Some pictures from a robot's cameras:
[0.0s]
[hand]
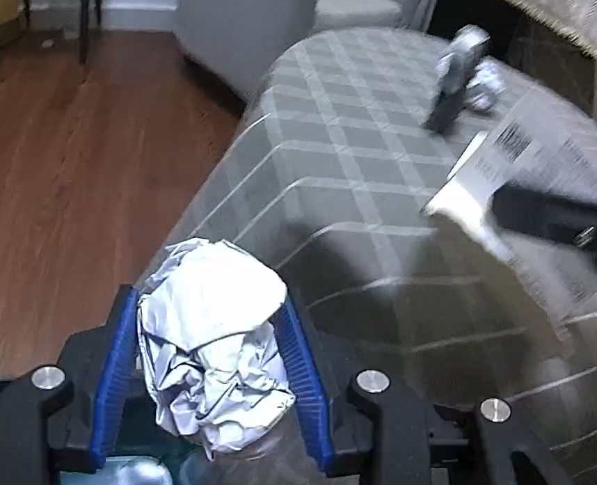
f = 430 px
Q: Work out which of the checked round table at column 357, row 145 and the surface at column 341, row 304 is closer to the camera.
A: The surface at column 341, row 304.
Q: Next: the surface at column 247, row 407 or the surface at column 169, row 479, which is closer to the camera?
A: The surface at column 247, row 407.
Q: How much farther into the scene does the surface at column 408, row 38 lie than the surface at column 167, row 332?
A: Around 35.8cm.
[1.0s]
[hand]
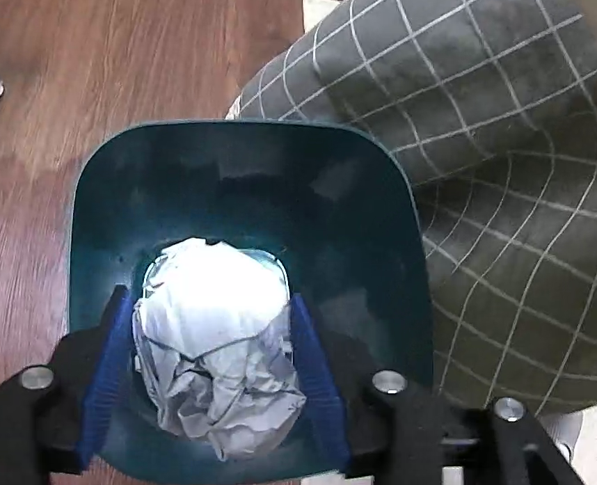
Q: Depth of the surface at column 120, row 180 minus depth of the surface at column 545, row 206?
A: Around 4.9cm.
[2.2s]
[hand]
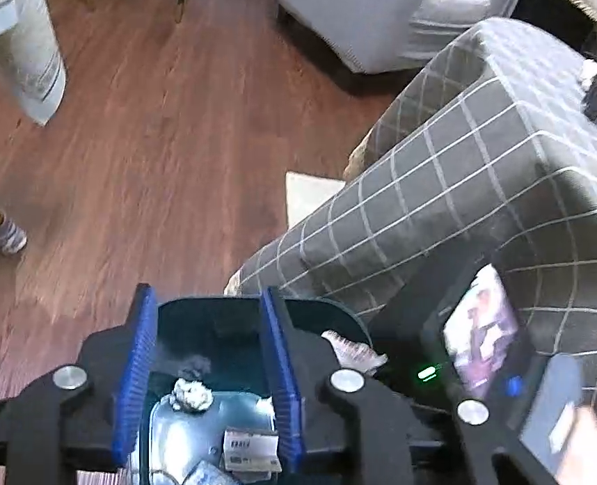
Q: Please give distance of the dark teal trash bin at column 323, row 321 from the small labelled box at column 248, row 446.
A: Around 25.0cm.
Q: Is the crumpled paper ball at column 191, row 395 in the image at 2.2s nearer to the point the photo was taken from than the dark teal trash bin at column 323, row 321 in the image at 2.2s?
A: No.
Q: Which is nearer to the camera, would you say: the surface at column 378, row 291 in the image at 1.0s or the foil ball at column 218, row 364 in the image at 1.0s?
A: The foil ball at column 218, row 364 in the image at 1.0s.
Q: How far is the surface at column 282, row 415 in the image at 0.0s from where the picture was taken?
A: Around 9.3cm.
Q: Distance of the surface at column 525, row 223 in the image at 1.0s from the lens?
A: Around 24.9cm.
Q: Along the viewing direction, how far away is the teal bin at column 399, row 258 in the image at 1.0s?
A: Around 30.7cm.
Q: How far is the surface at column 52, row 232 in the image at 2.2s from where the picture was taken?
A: Around 65.7cm.
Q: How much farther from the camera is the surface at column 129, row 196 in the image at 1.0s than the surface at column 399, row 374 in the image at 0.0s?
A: 14.0cm.
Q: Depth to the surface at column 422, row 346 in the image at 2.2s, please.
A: Around 15.0cm.
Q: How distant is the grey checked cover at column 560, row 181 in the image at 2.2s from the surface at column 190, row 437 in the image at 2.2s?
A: Around 52.9cm.
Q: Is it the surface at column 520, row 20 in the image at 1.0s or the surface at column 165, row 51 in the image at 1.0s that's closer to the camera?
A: The surface at column 520, row 20 in the image at 1.0s.
